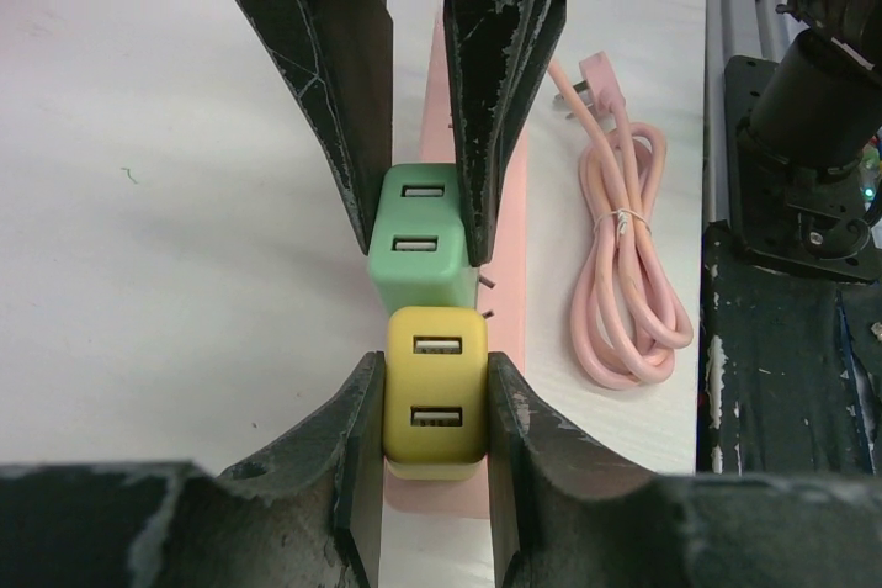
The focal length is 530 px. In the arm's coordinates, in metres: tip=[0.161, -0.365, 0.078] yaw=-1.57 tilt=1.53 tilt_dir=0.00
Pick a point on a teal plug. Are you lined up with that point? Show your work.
Teal plug: pixel (421, 274)
Where the gripper would land if lowered vertically: (440, 364)
Error right in the picture ≈ -0.005 m
Error up in the picture ≈ 0.013 m
Picture right, in the arm's axes = (cos(yaw), sin(yaw)) = (cos(-1.57), sin(-1.57)) = (0.001, -1.000)
Picture up, in the arm's axes = (-sin(yaw), cos(yaw)) = (1.000, 0.001)
Move = error right · picture right + error up · picture up = -0.005 · (0.001, -1.000) + 0.013 · (1.000, 0.001) = (0.013, 0.005) m
Target = tip + move = (0.161, -0.365) + (0.013, 0.005) = (0.174, -0.360) m
Length of the move = √(0.013² + 0.005²) = 0.014 m
Lined up (within 0.02 m)? 0.014 < 0.02, so yes
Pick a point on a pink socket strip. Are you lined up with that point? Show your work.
Pink socket strip: pixel (414, 496)
Where the gripper would land if lowered vertically: (440, 364)
Error right in the picture ≈ -0.007 m
Error up in the picture ≈ -0.024 m
Picture right, in the arm's axes = (cos(yaw), sin(yaw)) = (cos(-1.57), sin(-1.57)) = (0.001, -1.000)
Picture up, in the arm's axes = (-sin(yaw), cos(yaw)) = (1.000, 0.001)
Move = error right · picture right + error up · picture up = -0.007 · (0.001, -1.000) + (-0.024) · (1.000, 0.001) = (-0.024, 0.007) m
Target = tip + move = (0.161, -0.365) + (-0.024, 0.007) = (0.137, -0.358) m
Length of the move = √((-0.024)² + 0.007²) = 0.025 m
Lined up (within 0.02 m)? 0.025 ≥ 0.02, so no
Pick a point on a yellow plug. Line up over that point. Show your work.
Yellow plug: pixel (436, 440)
Where the gripper would land if lowered vertically: (440, 364)
Error right in the picture ≈ 0.000 m
Error up in the picture ≈ -0.027 m
Picture right, in the arm's axes = (cos(yaw), sin(yaw)) = (cos(-1.57), sin(-1.57)) = (0.001, -1.000)
Picture up, in the arm's axes = (-sin(yaw), cos(yaw)) = (1.000, 0.001)
Move = error right · picture right + error up · picture up = 0.000 · (0.001, -1.000) + (-0.027) · (1.000, 0.001) = (-0.027, 0.000) m
Target = tip + move = (0.161, -0.365) + (-0.027, 0.000) = (0.134, -0.365) m
Length of the move = √((-0.027)² + 0.000²) = 0.027 m
Lined up before moving (within 0.02 m)? 0.027 ≥ 0.02, so no
